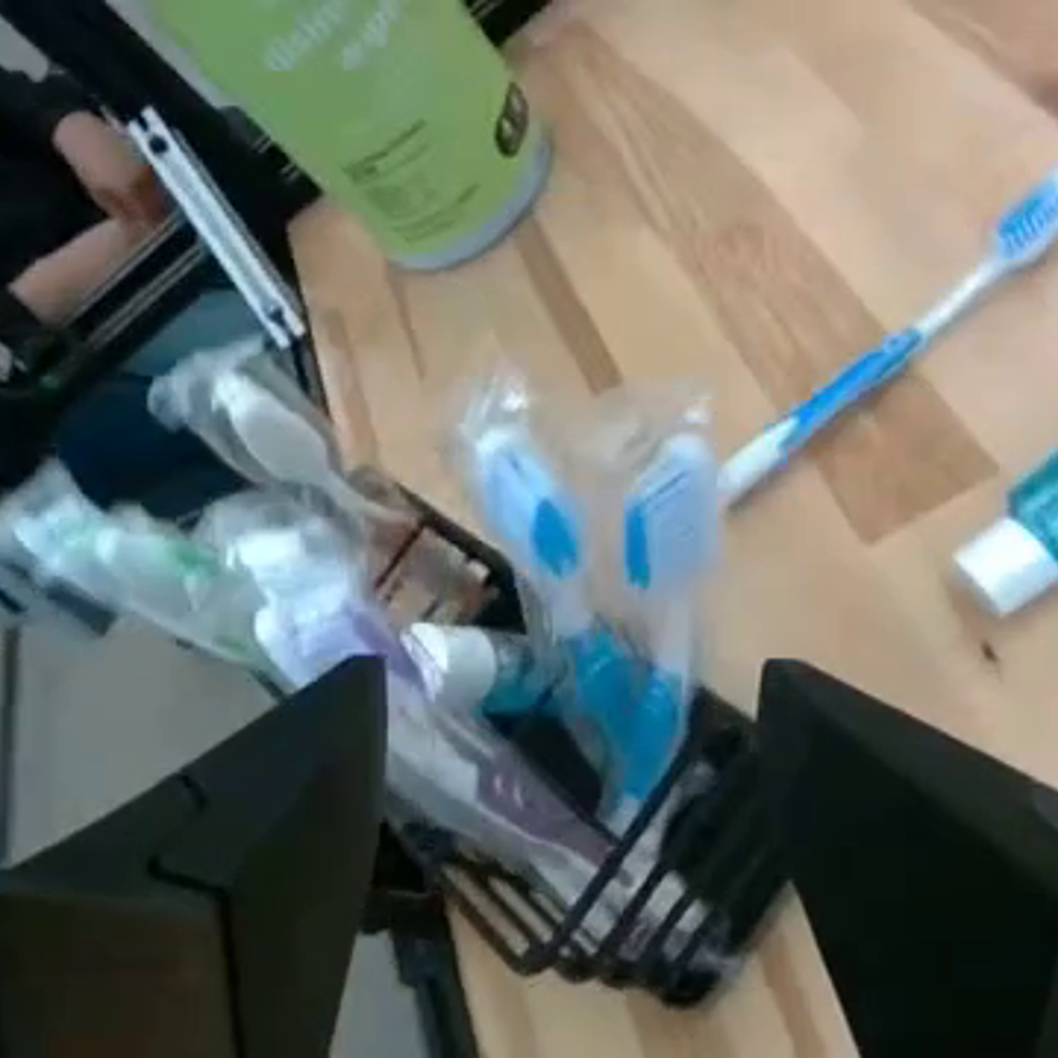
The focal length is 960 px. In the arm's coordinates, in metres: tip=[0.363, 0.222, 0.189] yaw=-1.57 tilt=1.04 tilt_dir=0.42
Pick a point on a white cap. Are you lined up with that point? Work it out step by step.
White cap: pixel (1006, 562)
Going straight down, the gripper lands at: (954, 929)
Error right in the picture ≈ 0.039 m
Error up in the picture ≈ 0.088 m
Picture right, in the arm's axes = (cos(yaw), sin(yaw)) = (cos(-1.57), sin(-1.57)) = (0.001, -1.000)
Picture up, in the arm's axes = (-sin(yaw), cos(yaw)) = (1.000, 0.001)
Move = error right · picture right + error up · picture up = 0.039 · (0.001, -1.000) + 0.088 · (1.000, 0.001) = (0.088, -0.039) m
Goal = tip + move = (0.363, 0.222) + (0.088, -0.039) = (0.451, 0.183) m
Length of the move = √(0.088² + (-0.039)²) = 0.096 m
Lined up (within 0.02 m)? 0.096 ≥ 0.02, so no
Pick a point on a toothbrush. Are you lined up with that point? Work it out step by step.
Toothbrush: pixel (1047, 210)
Going straight down, the gripper lands at: (954, 929)
Error right in the picture ≈ 0.081 m
Error up in the picture ≈ 0.207 m
Picture right, in the arm's axes = (cos(yaw), sin(yaw)) = (cos(-1.57), sin(-1.57)) = (0.001, -1.000)
Picture up, in the arm's axes = (-sin(yaw), cos(yaw)) = (1.000, 0.001)
Move = error right · picture right + error up · picture up = 0.081 · (0.001, -1.000) + 0.207 · (1.000, 0.001) = (0.207, -0.081) m
Goal = tip + move = (0.363, 0.222) + (0.207, -0.081) = (0.570, 0.141) m
Length of the move = √(0.207² + (-0.081)²) = 0.222 m
Lined up (within 0.02 m)? 0.222 ≥ 0.02, so no
